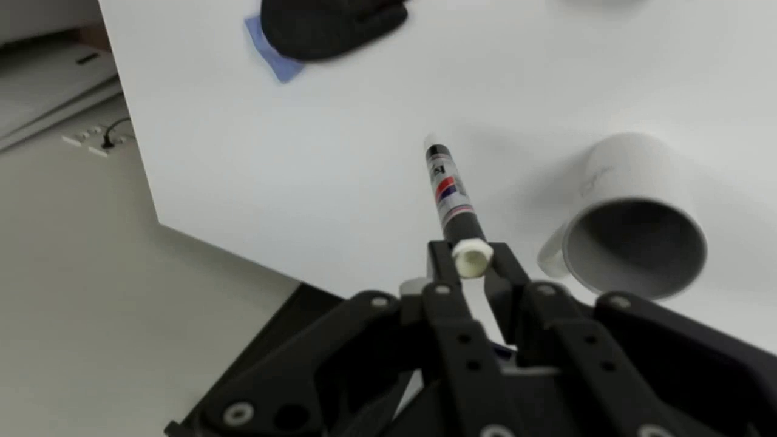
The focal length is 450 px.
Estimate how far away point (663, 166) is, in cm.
31.6
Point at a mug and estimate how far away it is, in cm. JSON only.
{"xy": [637, 161], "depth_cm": 32.1}
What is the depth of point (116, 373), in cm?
78.9
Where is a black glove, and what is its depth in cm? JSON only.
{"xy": [327, 30], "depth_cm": 40.6}
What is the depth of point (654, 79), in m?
0.351
